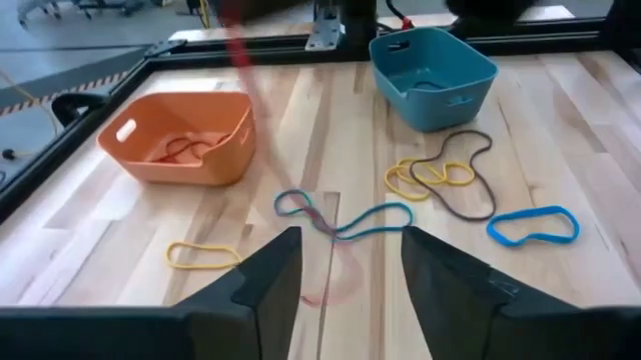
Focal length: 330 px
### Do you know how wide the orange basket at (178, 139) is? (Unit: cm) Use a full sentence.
The true width of the orange basket at (178, 139) is 16.2 cm.

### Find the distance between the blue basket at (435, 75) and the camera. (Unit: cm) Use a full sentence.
The camera sees the blue basket at (435, 75) at a depth of 44.6 cm.

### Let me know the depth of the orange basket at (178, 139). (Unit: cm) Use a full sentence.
From the lens, the orange basket at (178, 139) is about 40.6 cm away.

